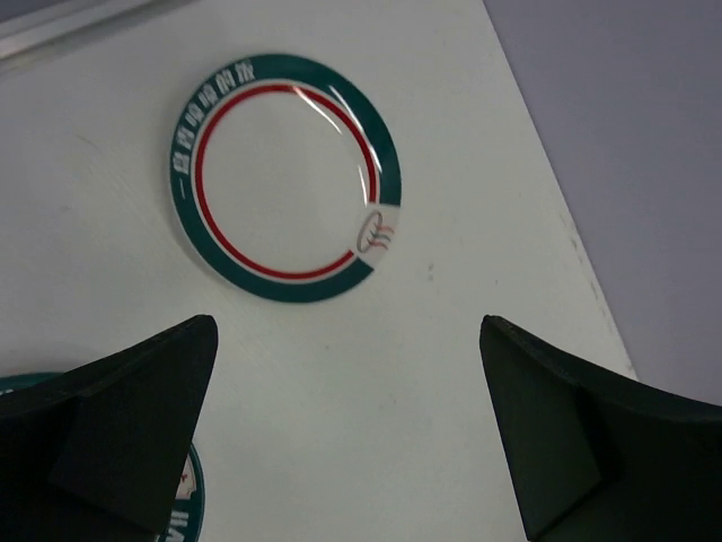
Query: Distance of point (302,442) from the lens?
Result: approx. 368 mm
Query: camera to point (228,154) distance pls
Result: approx. 337 mm
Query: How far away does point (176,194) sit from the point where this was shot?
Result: approx. 301 mm
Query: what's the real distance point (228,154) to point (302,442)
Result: approx. 240 mm
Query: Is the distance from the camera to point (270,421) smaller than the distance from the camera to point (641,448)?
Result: no
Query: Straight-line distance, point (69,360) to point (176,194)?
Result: approx. 129 mm
